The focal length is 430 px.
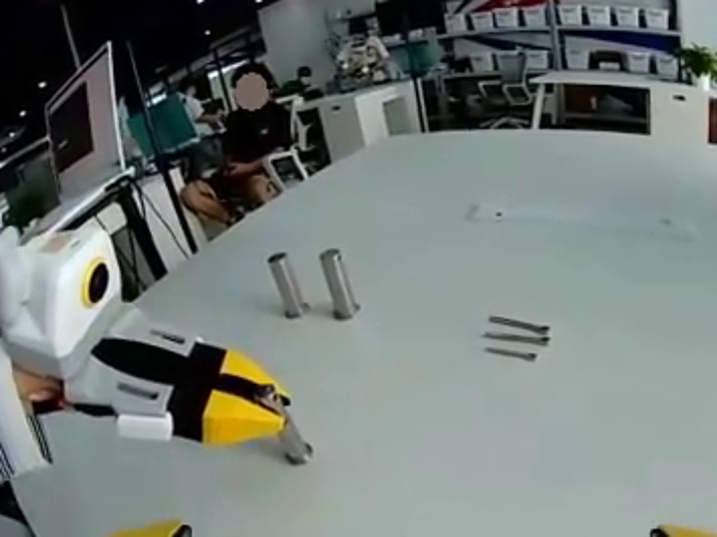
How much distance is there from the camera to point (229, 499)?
0.243 metres

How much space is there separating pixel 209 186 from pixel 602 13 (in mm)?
4618

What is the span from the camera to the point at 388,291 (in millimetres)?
424

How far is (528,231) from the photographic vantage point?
1.564ft

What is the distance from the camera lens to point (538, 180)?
0.631 m

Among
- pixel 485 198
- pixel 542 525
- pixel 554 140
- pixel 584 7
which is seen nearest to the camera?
pixel 542 525

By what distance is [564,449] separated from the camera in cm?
21.4

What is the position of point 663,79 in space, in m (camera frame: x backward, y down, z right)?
(-3.349, -2.183, 3.070)

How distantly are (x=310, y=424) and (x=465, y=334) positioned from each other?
0.144 metres

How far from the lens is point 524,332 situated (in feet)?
1.048

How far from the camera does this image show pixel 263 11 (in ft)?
18.188

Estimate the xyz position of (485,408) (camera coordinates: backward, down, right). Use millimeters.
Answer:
(-260, 91, 83)

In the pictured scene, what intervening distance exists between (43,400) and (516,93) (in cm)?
509.6

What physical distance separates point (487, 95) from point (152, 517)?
17.245 feet

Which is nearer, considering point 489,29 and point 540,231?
point 540,231

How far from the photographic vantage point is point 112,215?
181.4cm

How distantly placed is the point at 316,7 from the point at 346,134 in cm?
317.9

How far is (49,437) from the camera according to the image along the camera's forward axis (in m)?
0.352

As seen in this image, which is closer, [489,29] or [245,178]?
[245,178]

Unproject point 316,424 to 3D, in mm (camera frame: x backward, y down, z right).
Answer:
(-287, 110, -31)

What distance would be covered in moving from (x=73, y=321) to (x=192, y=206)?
7.184ft

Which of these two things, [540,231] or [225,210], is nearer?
[540,231]

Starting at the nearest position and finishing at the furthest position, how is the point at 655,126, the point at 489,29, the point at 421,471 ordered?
the point at 421,471 → the point at 655,126 → the point at 489,29
